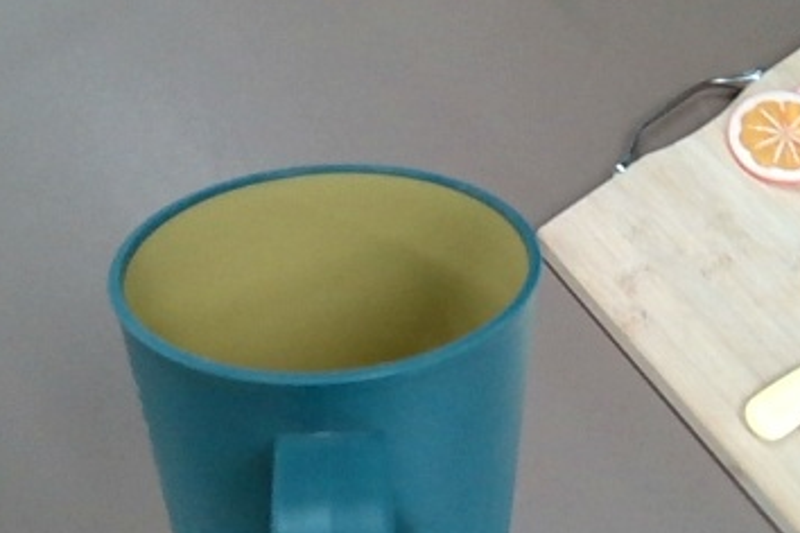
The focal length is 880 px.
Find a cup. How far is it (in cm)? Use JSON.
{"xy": [328, 319], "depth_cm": 20.3}
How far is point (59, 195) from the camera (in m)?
0.479
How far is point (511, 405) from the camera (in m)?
0.165
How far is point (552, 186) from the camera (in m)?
0.484
